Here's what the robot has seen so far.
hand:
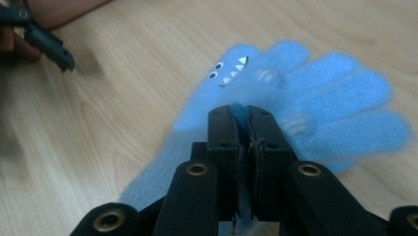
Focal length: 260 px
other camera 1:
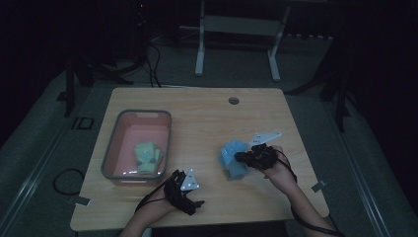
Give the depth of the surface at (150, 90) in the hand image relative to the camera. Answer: 22.0cm
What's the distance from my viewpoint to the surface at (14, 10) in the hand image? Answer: 18.4cm
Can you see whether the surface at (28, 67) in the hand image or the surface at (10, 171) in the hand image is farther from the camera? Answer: the surface at (28, 67) in the hand image
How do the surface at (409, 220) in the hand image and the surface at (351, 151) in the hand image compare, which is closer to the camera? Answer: the surface at (409, 220) in the hand image
